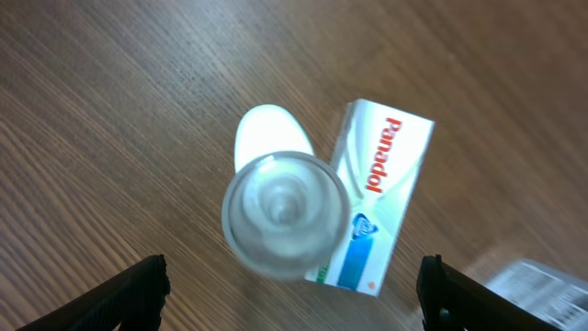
I can touch the white Panadol box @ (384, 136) with my fingertips by moving 5.7 cm to the right, 0.7 cm up and 10.6 cm forward.
